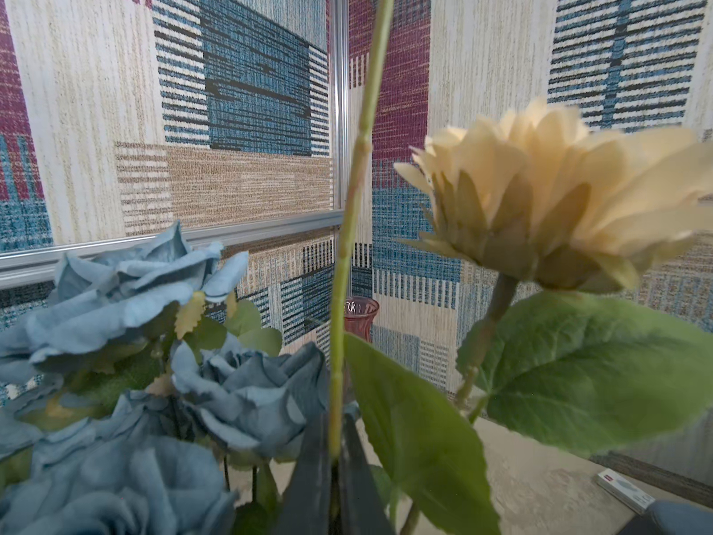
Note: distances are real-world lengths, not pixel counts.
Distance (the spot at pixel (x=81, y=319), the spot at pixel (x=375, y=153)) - 68.5 cm
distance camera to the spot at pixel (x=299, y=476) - 6.8 cm
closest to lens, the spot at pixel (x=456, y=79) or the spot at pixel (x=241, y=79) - the spot at pixel (x=241, y=79)
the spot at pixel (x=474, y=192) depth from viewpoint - 8.9 cm
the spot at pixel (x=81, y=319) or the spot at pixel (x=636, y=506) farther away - the spot at pixel (x=636, y=506)
